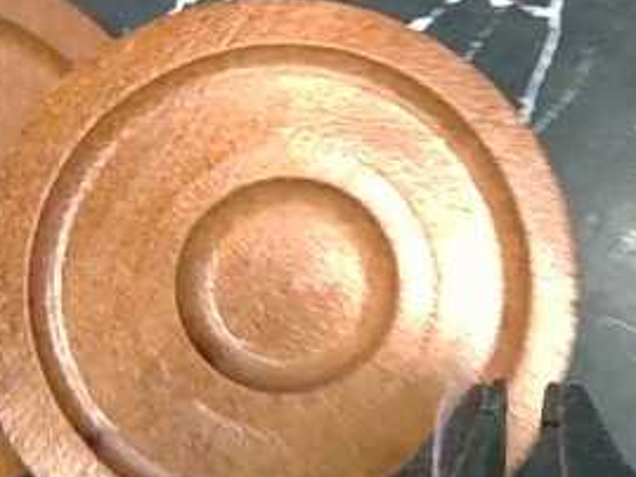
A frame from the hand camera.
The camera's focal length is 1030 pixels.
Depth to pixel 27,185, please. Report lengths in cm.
20.7 centimetres.
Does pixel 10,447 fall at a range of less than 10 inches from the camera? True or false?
True.
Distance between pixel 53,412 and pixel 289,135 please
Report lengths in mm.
66 millimetres.
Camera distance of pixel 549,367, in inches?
7.4 inches.
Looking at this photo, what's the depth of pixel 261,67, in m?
0.203 metres.
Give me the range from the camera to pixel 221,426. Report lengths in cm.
19.8 centimetres.
